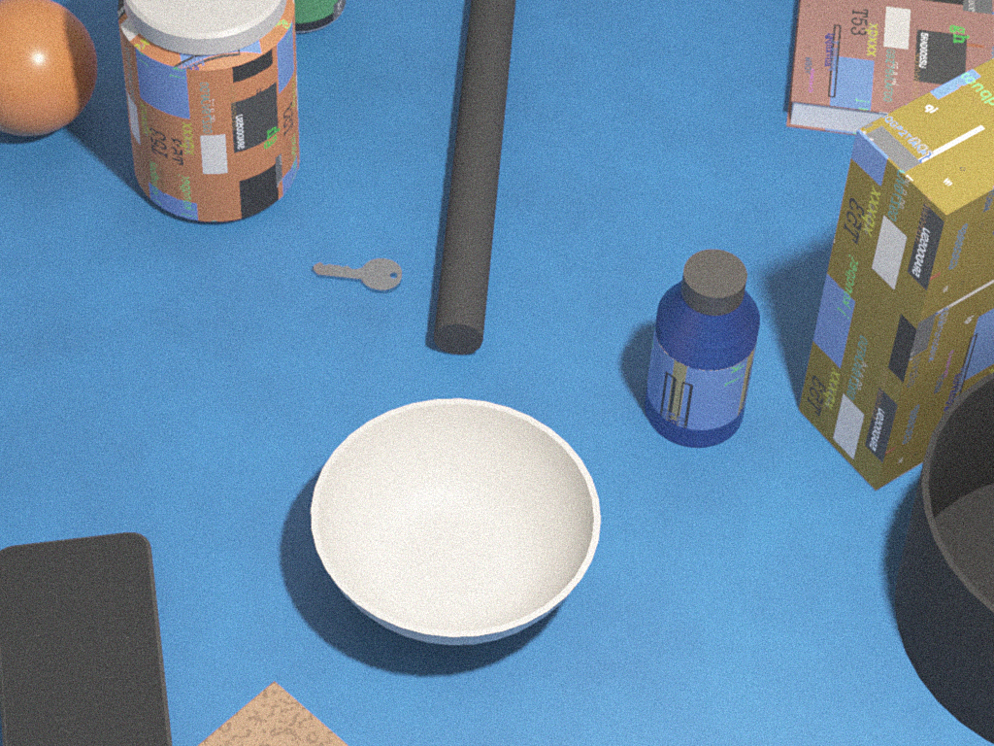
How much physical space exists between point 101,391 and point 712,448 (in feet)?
0.998

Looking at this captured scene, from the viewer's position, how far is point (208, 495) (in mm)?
1284

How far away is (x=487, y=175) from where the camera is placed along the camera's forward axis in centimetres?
138.7

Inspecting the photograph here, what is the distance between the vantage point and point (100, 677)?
1.210 meters

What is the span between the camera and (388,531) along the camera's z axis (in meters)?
1.269

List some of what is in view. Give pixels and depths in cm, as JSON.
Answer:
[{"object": "bowl", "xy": [455, 521], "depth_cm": 127.5}, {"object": "bottle", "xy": [703, 353], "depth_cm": 125.4}]

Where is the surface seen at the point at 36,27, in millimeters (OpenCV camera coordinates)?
(-238, -178, 1373)

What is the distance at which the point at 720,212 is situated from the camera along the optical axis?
140.8cm

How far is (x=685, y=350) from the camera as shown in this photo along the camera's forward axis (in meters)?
1.256

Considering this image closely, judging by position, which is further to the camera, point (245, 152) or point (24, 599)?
point (245, 152)

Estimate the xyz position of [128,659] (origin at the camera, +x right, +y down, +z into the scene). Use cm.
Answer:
(-16.9, 13.1, 121.6)

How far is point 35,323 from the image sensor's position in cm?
134.5

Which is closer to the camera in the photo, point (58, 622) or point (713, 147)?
point (58, 622)

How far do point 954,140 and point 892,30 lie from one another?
316 millimetres

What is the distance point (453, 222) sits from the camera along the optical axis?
4.485 feet

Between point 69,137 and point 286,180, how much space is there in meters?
0.126

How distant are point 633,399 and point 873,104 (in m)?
0.232

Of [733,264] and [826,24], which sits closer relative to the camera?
[733,264]
